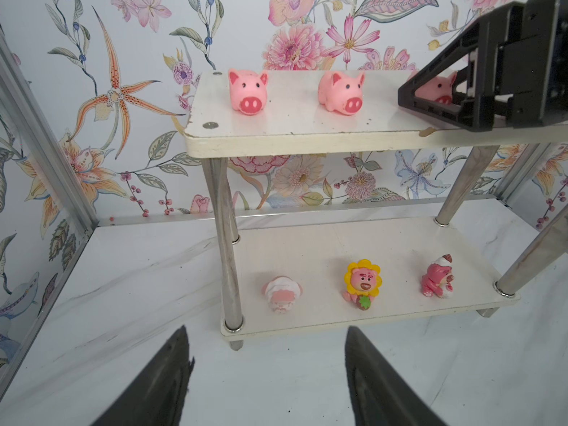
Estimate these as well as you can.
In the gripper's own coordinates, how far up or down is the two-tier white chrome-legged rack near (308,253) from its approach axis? Go 7.8 in down.
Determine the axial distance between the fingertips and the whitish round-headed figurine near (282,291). 7.5 in in the pointing direction.
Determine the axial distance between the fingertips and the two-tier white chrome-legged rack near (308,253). 12.1 in in the pointing direction.
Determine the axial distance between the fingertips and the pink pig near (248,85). 5.8 in in the pointing direction.
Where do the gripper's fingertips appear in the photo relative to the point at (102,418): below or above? The gripper's fingertips appear above the point at (102,418) in the photo.
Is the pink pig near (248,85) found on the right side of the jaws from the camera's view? no
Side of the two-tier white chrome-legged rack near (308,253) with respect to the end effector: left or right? Right, as far as I can tell.
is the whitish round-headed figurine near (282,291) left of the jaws no
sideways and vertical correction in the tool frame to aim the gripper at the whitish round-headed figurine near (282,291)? It's 0.8 in right and 6.7 in down.
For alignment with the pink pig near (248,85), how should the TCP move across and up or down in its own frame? The gripper should go 0.6 in left and 3.1 in up.
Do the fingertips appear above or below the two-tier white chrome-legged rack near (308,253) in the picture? In the picture, the fingertips are below the two-tier white chrome-legged rack near (308,253).
